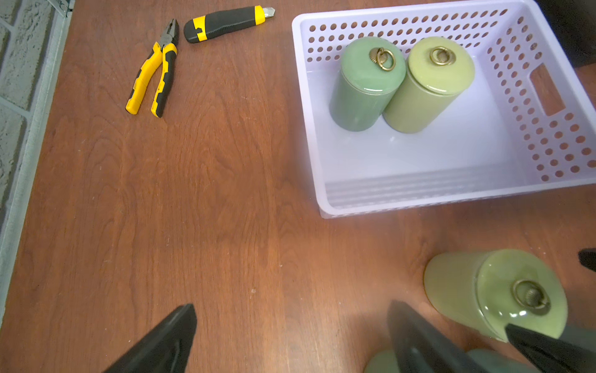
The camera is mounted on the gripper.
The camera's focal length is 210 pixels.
With respect to the gripper, is the green canister seen at column 373, row 62 located on the left or on the right?
Answer:
Right.
is the basket seen at column 510, row 141 left of the jaws
Answer:
no
How much approach distance remains between the fingertips and the basket seen at column 510, row 141?
Answer:
0.257 m more.
How far is the green canister seen at column 373, row 62 in front of your fingers, counting only the direction they point?
Answer:
Close to 0.221 m.
How big a vertical shift, in the end effector's frame, aims the gripper at the green canister seen at column 373, row 62?
Answer:
0.103 m up in the wrist view.
